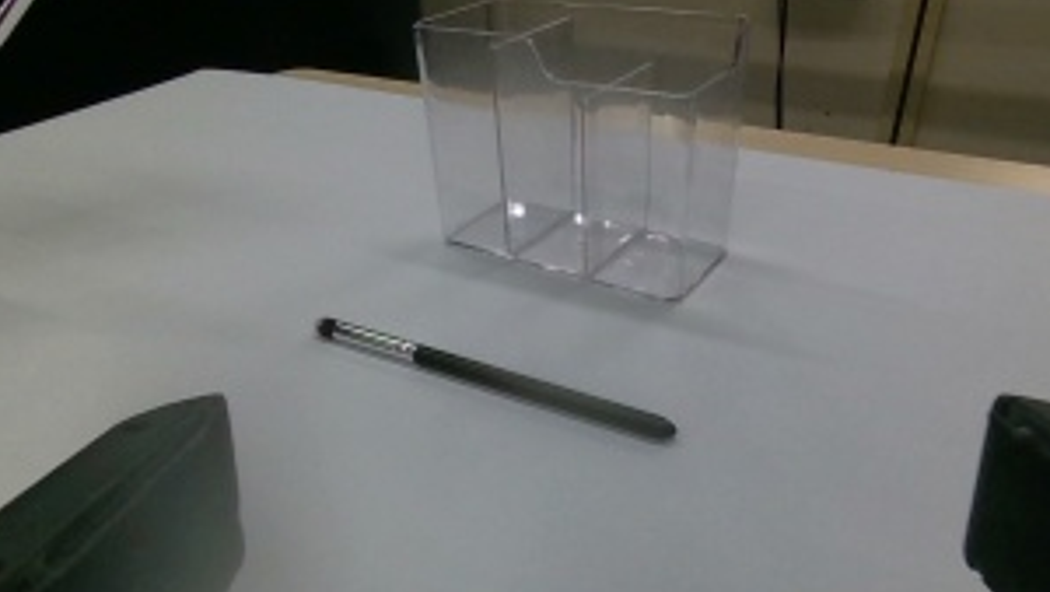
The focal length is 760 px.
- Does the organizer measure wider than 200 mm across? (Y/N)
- N
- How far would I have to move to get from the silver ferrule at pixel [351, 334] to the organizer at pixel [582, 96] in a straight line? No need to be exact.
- 128 mm
